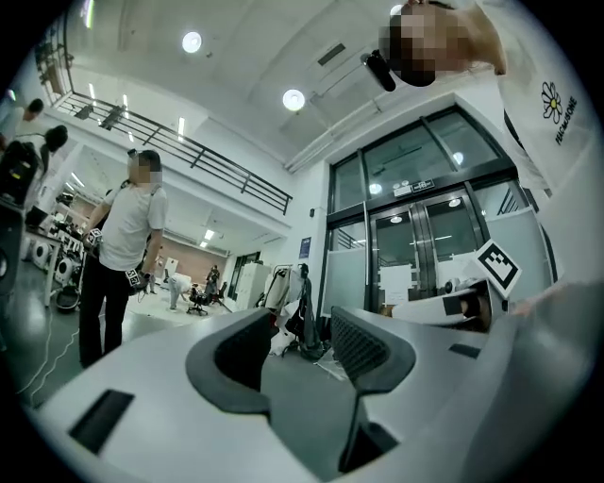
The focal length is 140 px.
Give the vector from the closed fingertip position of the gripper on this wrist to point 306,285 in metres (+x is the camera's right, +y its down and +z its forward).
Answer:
(0.088, 0.777, 2.361)

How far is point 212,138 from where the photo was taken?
3.04 meters

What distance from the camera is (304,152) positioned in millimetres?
3968

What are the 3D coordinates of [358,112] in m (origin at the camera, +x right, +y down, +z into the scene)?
(1.378, -3.041, 2.638)

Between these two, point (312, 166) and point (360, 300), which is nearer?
point (360, 300)

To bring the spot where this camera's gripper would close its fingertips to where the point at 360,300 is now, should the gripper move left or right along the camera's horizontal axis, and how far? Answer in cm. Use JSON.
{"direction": "right", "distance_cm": 99.2}

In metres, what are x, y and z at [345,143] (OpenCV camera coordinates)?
(1.206, -2.551, 3.328)

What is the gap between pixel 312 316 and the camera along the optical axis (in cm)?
227.2

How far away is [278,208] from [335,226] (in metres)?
1.79

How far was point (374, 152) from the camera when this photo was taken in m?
3.13

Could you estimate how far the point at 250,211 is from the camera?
3.25 meters

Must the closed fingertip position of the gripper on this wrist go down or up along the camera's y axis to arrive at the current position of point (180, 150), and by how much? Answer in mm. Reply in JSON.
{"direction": "up", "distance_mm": 2059}

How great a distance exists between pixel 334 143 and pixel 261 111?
103.83 inches

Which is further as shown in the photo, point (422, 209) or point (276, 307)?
point (276, 307)

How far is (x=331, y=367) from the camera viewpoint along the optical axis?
1578mm

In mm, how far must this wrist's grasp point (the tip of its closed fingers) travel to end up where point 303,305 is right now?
2459

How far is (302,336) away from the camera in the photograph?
2.08m

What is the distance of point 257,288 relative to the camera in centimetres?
352.6

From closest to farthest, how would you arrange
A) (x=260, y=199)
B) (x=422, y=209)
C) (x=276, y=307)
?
(x=422, y=209), (x=276, y=307), (x=260, y=199)

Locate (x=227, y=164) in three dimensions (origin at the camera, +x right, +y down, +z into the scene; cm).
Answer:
(-191.1, -195.3, 327.3)

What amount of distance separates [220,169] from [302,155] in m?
2.45

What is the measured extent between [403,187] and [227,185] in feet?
12.08

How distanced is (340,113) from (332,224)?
3459mm

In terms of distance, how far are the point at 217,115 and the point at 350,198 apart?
14.988 ft

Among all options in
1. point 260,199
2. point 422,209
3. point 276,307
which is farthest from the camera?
point 260,199

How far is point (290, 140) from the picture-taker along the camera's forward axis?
177.93 inches
